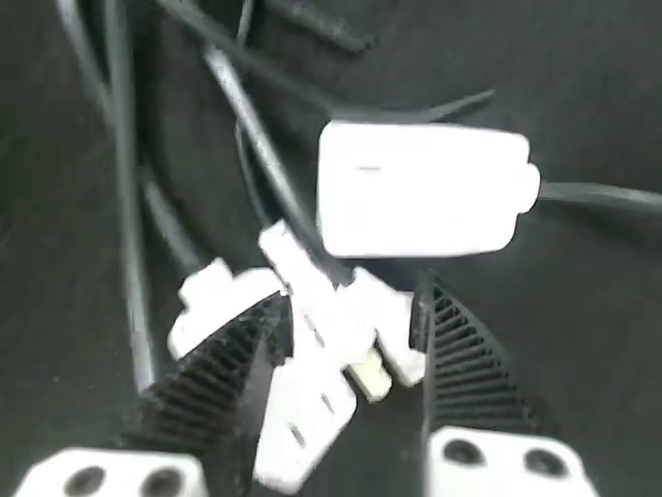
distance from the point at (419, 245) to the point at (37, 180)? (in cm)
approximately 9.4 cm
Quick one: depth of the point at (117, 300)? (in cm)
approximately 12.8 cm
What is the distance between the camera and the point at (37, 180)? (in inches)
approximately 4.5 in
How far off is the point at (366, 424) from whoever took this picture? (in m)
approximately 0.150 m
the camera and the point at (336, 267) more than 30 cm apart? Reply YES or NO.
NO
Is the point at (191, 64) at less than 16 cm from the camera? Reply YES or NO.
YES
